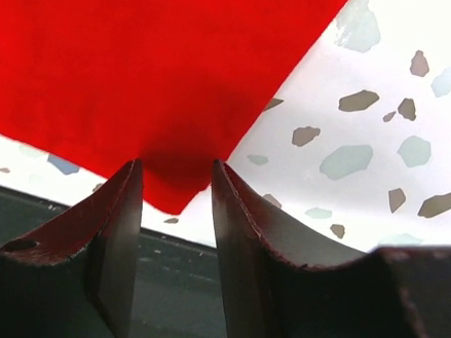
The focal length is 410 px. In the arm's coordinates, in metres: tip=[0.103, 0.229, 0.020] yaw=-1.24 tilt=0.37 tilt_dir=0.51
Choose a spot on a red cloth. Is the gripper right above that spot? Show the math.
Red cloth: at (128, 12)
Going straight down, the gripper lands at: (177, 157)
Gap right in the picture ≈ -0.016 m
Gap up in the picture ≈ 0.055 m
Picture right, in the arm's axes = (cos(yaw), sin(yaw)) = (cos(-1.24), sin(-1.24)) = (0.325, -0.946)
Picture up, in the arm's axes = (-sin(yaw), cos(yaw)) = (0.946, 0.325)
Move = gap right · picture right + gap up · picture up = -0.016 · (0.325, -0.946) + 0.055 · (0.946, 0.325) = (0.047, 0.033) m
New position = tip + move = (0.103, 0.229) + (0.047, 0.033) = (0.150, 0.262) m
Length of the move = √(0.047² + 0.033²) = 0.057 m
Lined up (within 0.02 m)? 0.057 ≥ 0.02, so no
